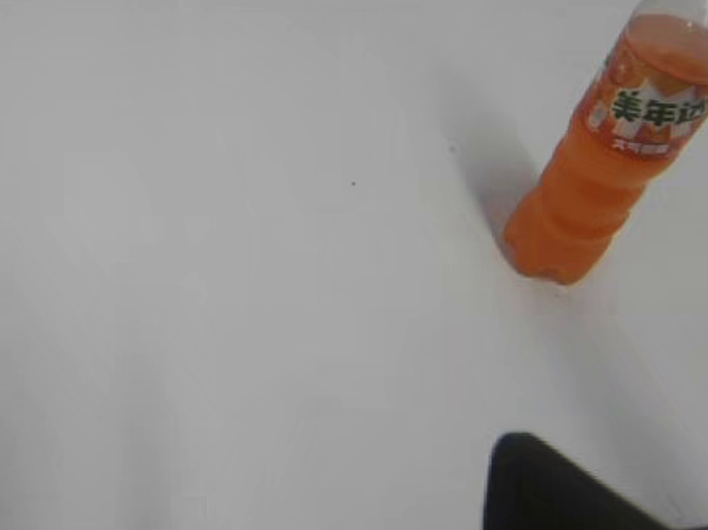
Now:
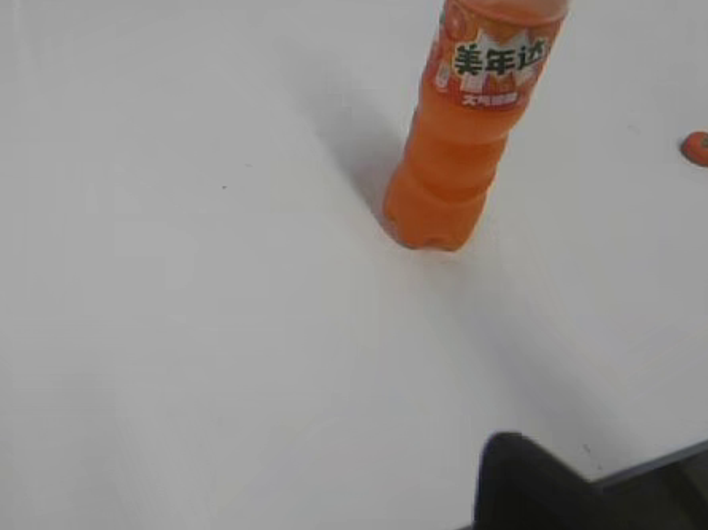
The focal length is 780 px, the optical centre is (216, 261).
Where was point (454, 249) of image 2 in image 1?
[567, 283]
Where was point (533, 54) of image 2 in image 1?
[695, 112]
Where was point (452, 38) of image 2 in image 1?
[615, 82]
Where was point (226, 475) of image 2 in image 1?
[313, 451]
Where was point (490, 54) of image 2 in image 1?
[651, 105]
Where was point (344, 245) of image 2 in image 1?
[459, 261]
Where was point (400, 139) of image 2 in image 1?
[535, 169]
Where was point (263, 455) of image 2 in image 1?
[350, 442]
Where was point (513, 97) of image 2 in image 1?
[663, 149]
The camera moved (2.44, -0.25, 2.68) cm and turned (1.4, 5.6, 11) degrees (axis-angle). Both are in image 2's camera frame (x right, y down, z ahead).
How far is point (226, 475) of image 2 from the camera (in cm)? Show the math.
Match in image 1: (313, 451)
Lens distortion: small
Without the rotation = (313, 451) rotated by (-1.4, -5.6, -11) degrees = (273, 455)
Parallax in x = 273 − 226 = 47 px
Pixels from centre = 273 − 216 = 57 px
Depth = (focal length × move right − pixels from centre × move ahead) / parallax = (780 × 2.44 − 57 × 2.68) / 47 = (1903.2 − 152.76) / 47 = 1750.44 / 47 = 37.2 cm
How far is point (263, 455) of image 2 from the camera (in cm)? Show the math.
Match in image 1: (350, 442)
Lens distortion: small
Without the rotation = (350, 442) rotated by (-1.4, -5.6, -11) degrees = (307, 438)
Parallax in x = 307 − 263 = 44 px
Pixels from centre = 307 − 216 = 91 px
Depth = (focal length × move right − pixels from centre × move ahead) / parallax = (780 × 2.44 − 91 × 2.68) / 44 = (1903.2 − 243.88) / 44 = 1659.32 / 44 = 37.7 cm
